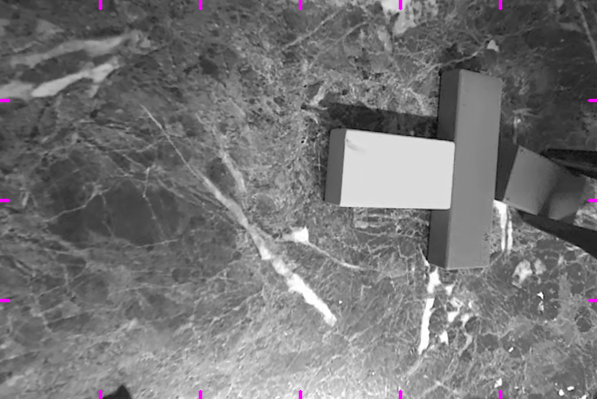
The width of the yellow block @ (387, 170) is three centimetres.
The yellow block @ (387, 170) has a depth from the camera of twenty centimetres.
